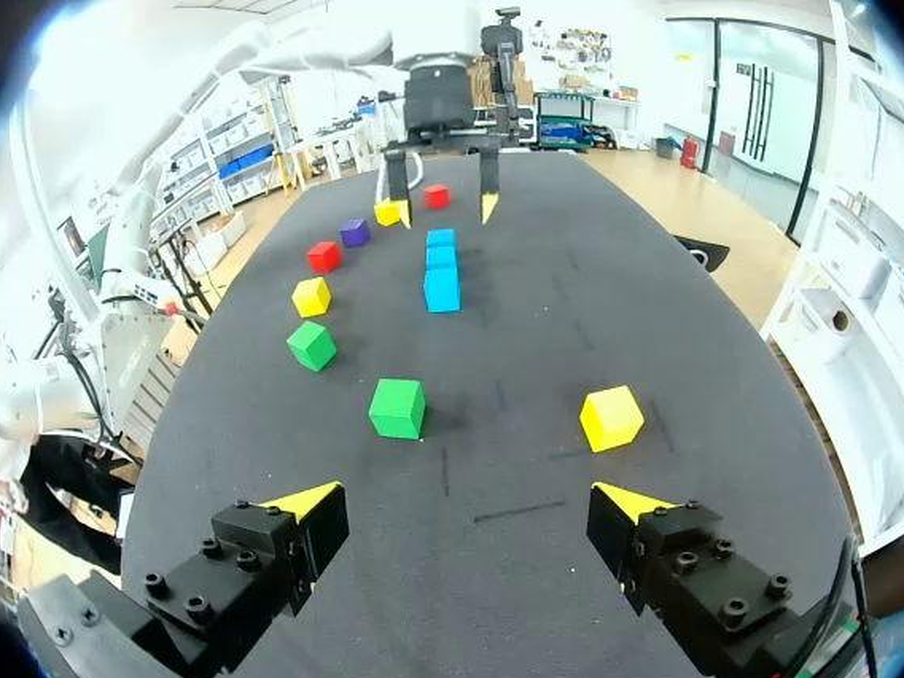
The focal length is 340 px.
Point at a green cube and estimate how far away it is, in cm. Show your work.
Location: (398, 406)
Opposite edges: (397, 379), (397, 438)
Size in the image = 438 - 379 = 59 px
Actual size: about 4.1 cm
Distance = focal length * actual size / size in the image = 340 * 4.1 / 59 = 23.6 cm
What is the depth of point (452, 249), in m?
0.34
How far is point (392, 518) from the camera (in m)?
0.20
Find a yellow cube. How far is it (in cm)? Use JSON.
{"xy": [611, 417], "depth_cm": 19.9}
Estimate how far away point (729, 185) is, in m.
2.76
